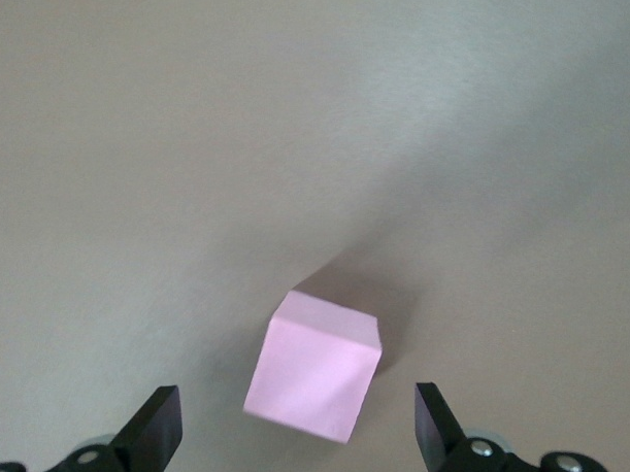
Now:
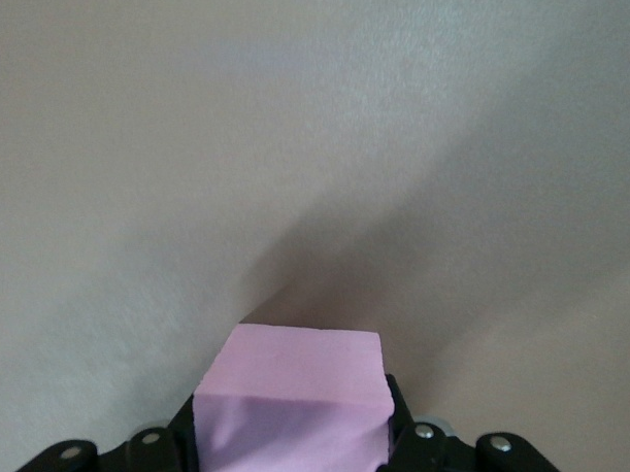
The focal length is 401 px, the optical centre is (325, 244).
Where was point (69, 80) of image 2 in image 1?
[195, 169]
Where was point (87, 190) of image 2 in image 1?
[200, 233]
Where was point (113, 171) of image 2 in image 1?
[216, 222]
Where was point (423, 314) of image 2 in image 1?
[402, 320]
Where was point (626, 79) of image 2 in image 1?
[532, 182]
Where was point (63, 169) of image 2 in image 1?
[187, 220]
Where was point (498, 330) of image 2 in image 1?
[451, 333]
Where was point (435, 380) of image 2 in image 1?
[409, 364]
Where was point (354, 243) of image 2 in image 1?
[360, 273]
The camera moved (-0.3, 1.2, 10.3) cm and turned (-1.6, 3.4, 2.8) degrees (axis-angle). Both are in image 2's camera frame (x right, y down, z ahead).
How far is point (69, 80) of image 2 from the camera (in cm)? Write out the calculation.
Same point in image 1: (195, 169)
Lens distortion: small
Corrected for the turn = (195, 169) rotated by (1.6, -3.4, -2.8) degrees = (163, 163)
Parallax in x = 163 - 69 = 94 px
Pixels from centre = 163 - 325 = -162 px
Depth = (focal length * move right - pixels from centre * move ahead) / parallax = (401 * (-0.3) - (-162) * 10.3) / 94 = (-120.3 - (-1668.6)) / 94 = 1548.3 / 94 = 16.5 cm
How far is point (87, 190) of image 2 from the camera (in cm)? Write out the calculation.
Same point in image 1: (200, 233)
Lens distortion: small
Corrected for the turn = (200, 233) rotated by (1.6, -3.4, -2.8) degrees = (173, 228)
Parallax in x = 173 - 87 = 86 px
Pixels from centre = 173 - 325 = -152 px
Depth = (focal length * move right - pixels from centre * move ahead) / parallax = (401 * (-0.3) - (-152) * 10.3) / 86 = (-120.3 - (-1565.6)) / 86 = 1445.3 / 86 = 16.8 cm
